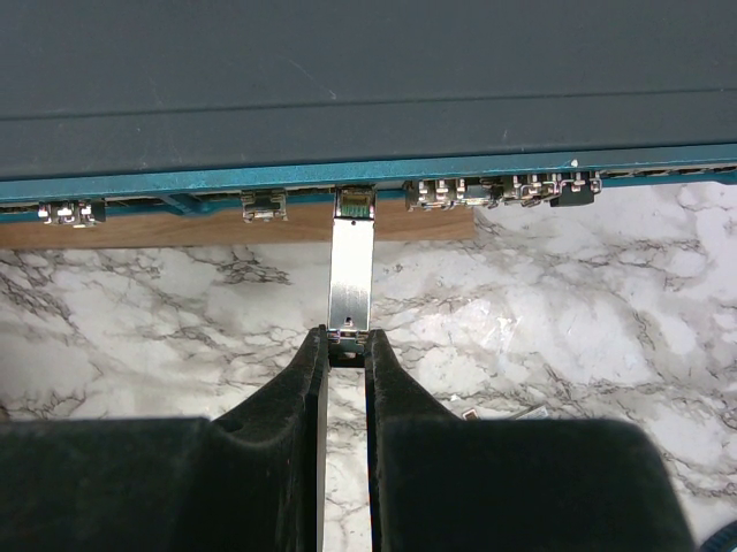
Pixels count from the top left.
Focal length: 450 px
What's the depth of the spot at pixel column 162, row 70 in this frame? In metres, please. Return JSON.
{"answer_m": 0.117}

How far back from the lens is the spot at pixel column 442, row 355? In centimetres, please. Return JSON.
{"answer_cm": 43.1}

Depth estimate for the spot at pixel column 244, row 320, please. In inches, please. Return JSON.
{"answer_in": 16.7}

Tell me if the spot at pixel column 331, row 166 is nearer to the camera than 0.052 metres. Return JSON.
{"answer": false}

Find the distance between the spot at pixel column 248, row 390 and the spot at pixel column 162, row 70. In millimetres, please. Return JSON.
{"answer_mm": 348}

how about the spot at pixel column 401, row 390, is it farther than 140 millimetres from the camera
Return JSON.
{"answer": false}

